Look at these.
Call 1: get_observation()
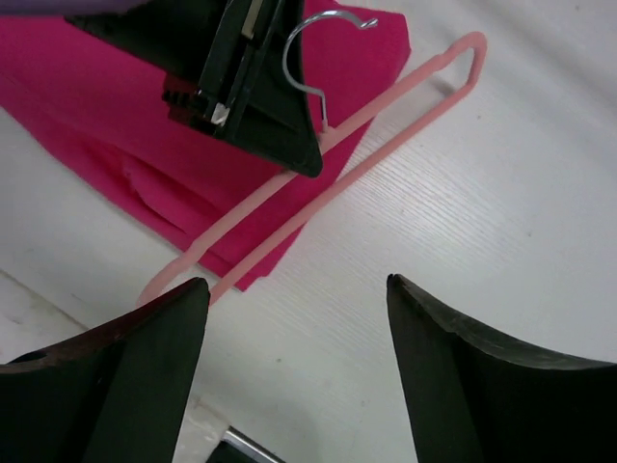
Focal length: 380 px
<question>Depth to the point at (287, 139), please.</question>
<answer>22.8 cm.</answer>
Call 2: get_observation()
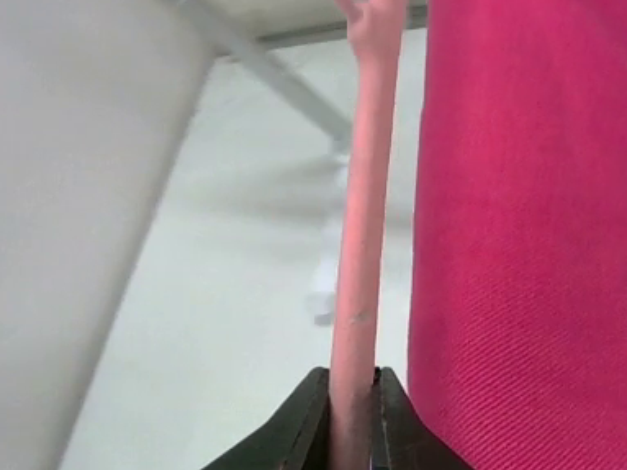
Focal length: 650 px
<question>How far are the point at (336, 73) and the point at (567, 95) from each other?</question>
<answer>61.2 cm.</answer>
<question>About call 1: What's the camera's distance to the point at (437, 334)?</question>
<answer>9.1 cm.</answer>
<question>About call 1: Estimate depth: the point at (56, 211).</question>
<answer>33.3 cm.</answer>
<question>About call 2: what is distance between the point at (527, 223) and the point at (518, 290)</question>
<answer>2.1 cm.</answer>
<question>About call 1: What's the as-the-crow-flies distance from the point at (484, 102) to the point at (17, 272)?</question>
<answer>45.6 cm.</answer>
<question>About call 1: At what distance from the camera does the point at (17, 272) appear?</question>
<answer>32.9 cm.</answer>
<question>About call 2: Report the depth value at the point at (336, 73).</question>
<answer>79.2 cm.</answer>
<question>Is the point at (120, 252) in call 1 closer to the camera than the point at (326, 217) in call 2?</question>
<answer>Yes.</answer>
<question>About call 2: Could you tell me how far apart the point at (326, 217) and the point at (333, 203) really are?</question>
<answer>1.6 cm.</answer>
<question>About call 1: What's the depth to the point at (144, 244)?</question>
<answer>33.9 cm.</answer>
